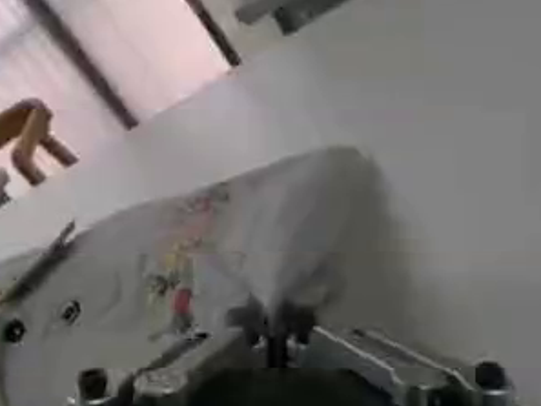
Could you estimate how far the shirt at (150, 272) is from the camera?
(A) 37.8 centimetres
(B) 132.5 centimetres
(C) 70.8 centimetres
A
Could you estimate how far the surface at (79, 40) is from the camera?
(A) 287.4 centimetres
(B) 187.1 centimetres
B
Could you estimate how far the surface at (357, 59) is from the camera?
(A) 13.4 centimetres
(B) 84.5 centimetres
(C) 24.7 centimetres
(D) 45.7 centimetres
D
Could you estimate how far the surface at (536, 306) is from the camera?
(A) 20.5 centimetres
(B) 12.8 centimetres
A
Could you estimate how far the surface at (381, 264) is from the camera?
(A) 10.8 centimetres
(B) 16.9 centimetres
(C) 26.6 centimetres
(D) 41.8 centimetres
C
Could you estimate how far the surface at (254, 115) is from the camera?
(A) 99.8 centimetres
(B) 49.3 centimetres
B
